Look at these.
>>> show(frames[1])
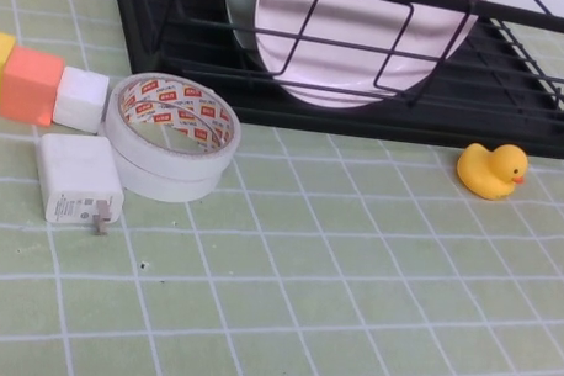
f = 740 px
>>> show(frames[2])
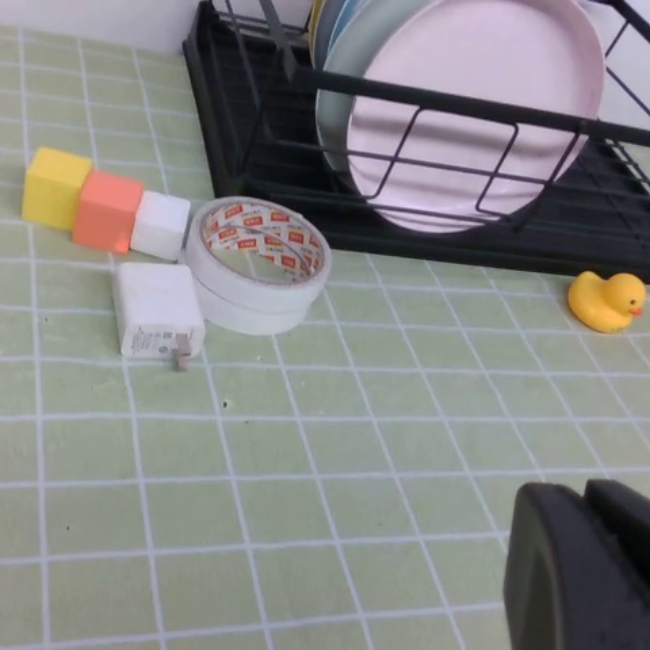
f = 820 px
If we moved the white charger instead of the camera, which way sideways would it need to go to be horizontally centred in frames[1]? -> right
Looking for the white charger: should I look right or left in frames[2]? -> left
